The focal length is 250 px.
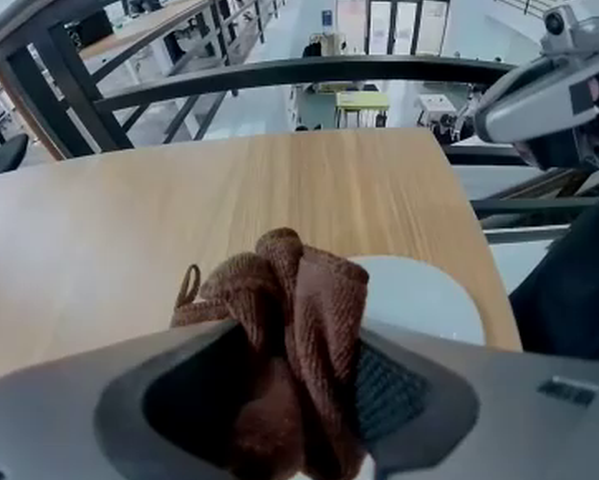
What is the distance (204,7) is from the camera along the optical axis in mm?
923

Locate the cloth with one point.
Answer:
(293, 326)

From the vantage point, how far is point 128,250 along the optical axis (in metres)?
0.22

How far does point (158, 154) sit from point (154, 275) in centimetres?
18.4

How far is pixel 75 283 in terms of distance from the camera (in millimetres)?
202

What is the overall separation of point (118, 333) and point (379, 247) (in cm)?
23.0

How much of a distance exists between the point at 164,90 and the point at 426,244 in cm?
42.1

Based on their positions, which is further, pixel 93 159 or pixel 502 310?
pixel 93 159

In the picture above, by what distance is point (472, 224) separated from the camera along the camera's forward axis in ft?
0.68

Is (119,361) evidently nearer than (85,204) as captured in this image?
Yes

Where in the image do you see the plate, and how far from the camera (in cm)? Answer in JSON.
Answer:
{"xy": [427, 302], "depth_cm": 17.8}

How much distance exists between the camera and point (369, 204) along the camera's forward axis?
231mm

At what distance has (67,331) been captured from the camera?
6.97 inches

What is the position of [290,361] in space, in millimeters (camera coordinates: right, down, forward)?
(-3, 54, 107)

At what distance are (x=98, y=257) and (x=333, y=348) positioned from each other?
0.819ft

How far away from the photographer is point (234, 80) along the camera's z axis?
0.31m

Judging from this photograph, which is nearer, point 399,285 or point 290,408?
point 290,408

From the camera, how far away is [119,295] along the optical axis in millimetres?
196

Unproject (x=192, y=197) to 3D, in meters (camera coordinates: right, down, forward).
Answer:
(-0.115, -0.043, 0.251)
